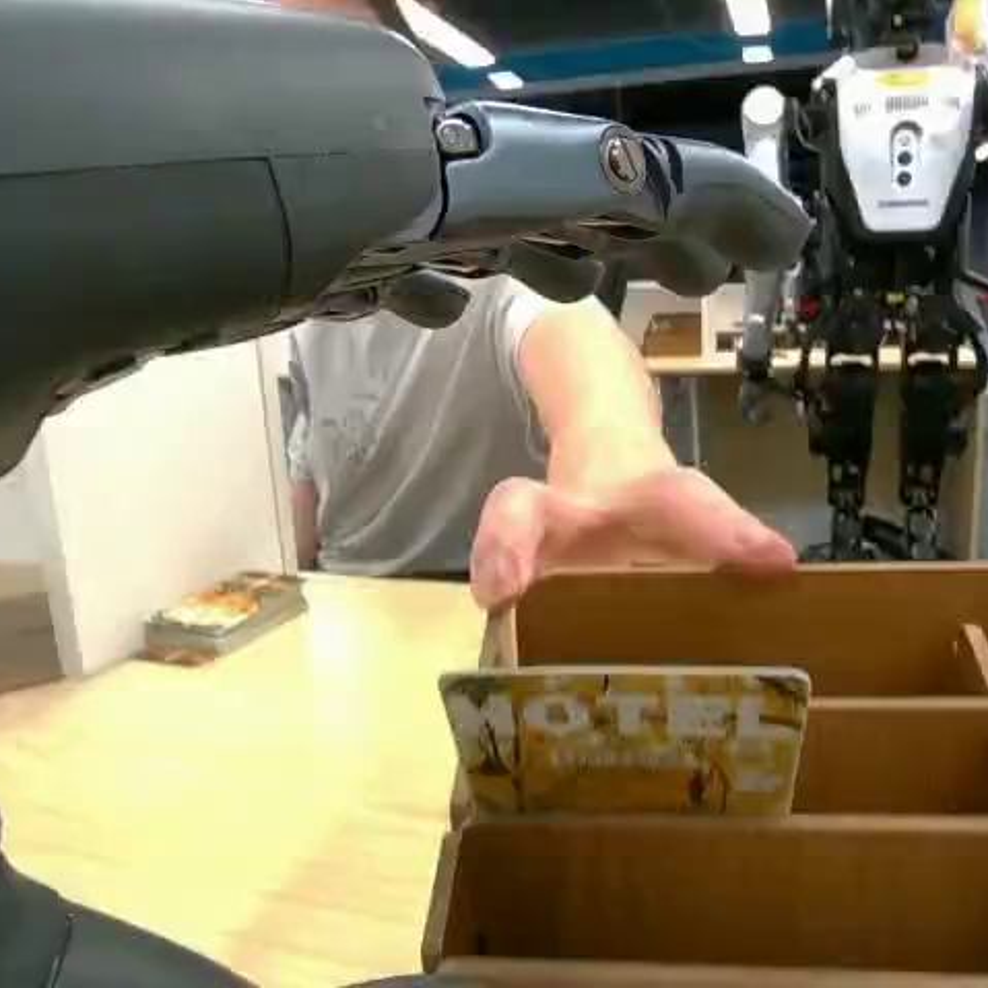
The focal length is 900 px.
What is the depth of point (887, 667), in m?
0.207
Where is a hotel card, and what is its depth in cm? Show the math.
Position in the image: (623, 737)
Edge pixels: (454, 741), (801, 741)
Size in the image = 801 - 454 = 347 px
True size ≈ 5.6 cm
Distance = focal length × true size / size in the image = 900 × 5.6 / 347 = 14.5 cm
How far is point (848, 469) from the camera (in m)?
2.656
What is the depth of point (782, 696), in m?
0.136
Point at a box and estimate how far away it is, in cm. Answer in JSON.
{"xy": [844, 890], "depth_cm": 15.3}
